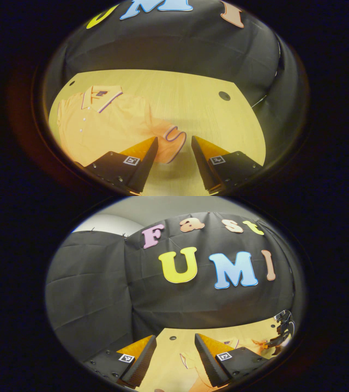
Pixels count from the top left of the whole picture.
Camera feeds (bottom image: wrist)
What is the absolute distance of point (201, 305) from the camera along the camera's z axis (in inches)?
28.12

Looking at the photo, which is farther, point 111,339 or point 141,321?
point 141,321

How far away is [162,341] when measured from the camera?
2.048ft

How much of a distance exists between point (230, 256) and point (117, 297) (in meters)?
1.26

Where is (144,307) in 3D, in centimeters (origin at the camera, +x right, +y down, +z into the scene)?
(-34.8, 15.2, 94.7)

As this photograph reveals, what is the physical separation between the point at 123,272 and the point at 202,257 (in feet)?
3.28

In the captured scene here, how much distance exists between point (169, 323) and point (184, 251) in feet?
2.80

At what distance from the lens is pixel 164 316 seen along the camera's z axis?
858 millimetres

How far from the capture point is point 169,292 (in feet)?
2.69

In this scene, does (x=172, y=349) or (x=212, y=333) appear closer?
(x=172, y=349)

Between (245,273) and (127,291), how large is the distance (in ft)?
4.26

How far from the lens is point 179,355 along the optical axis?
0.44m

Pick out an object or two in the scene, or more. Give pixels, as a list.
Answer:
- shirt [190,364]

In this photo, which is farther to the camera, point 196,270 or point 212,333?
point 196,270

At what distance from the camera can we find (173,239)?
80.8 centimetres

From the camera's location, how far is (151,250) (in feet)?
3.00

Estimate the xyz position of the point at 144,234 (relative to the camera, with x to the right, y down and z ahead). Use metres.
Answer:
(-0.459, -1.069, 0.979)

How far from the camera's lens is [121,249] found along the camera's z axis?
1.02m
